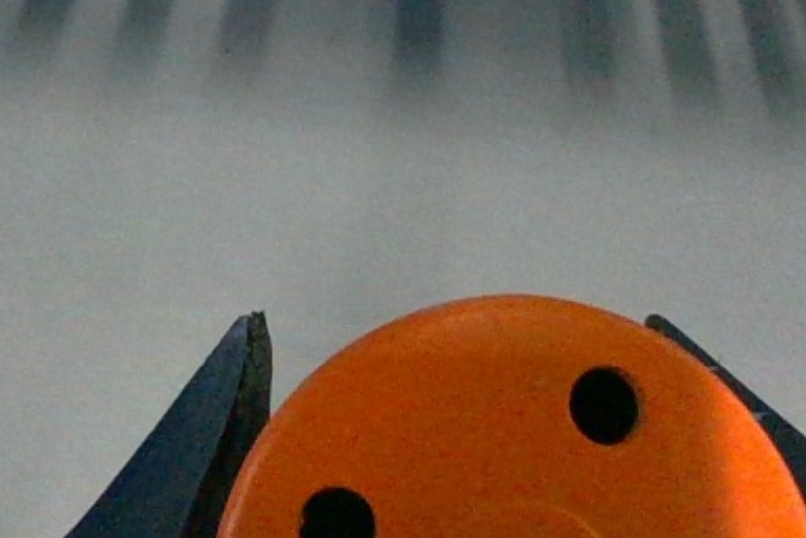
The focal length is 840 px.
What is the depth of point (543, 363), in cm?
6.7
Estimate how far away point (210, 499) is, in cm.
7.0
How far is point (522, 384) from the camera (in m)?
0.067
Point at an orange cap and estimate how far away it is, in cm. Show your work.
Pixel: (516, 490)
Edges: (233, 490), (796, 490)
Apparent size = 796 - 233 = 563 px
Physical size ≈ 4.4 cm
Depth = focal length * physical size / apparent size = 840 * 4.4 / 563 = 6.6 cm
